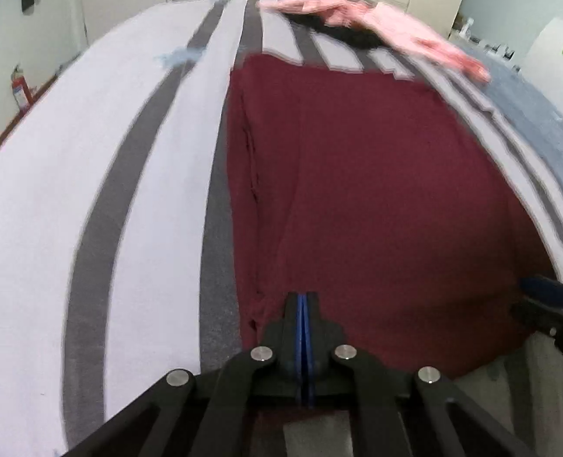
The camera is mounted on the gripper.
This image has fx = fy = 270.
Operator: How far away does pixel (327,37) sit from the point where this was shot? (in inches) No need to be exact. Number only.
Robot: 17
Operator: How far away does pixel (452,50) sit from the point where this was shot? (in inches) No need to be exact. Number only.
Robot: 19
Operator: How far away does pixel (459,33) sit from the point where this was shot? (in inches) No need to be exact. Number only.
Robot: 42
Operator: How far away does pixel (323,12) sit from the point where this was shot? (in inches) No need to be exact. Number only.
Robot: 18
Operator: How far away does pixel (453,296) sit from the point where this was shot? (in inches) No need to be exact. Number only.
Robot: 6
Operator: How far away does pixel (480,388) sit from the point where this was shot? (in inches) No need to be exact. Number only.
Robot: 5
